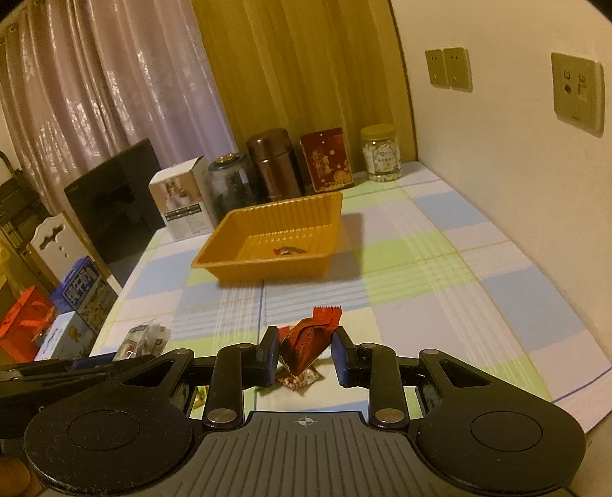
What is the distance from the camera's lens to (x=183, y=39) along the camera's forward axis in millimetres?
1076

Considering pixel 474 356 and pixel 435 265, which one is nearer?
pixel 474 356

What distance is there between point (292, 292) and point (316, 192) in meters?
0.356

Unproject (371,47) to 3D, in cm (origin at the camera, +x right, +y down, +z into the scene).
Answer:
(17.2, -57.8, 59.1)

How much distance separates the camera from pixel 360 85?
65.8cm

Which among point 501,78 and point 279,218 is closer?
point 501,78

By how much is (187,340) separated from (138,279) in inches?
12.39

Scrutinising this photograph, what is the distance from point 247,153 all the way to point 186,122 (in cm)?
99.0

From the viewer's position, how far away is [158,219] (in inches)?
37.35

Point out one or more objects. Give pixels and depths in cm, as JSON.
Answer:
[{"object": "red snack packet", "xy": [308, 337], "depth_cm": 13.4}]

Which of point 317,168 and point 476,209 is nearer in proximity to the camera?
point 476,209

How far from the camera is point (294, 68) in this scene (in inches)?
24.42

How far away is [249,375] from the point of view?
0.090 m

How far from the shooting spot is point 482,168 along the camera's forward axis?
0.475 metres

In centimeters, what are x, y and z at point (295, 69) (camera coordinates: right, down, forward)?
(-2.8, -50.6, 62.3)

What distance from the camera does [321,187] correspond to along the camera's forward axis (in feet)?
2.401

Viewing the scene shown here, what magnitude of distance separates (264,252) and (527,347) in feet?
1.680

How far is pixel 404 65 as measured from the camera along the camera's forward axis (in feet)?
2.039
